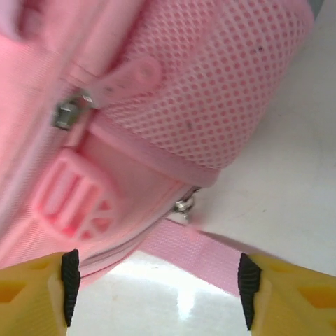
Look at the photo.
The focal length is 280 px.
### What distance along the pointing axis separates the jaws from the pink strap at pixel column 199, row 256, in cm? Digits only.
5.7

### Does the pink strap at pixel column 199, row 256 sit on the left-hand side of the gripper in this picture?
No.

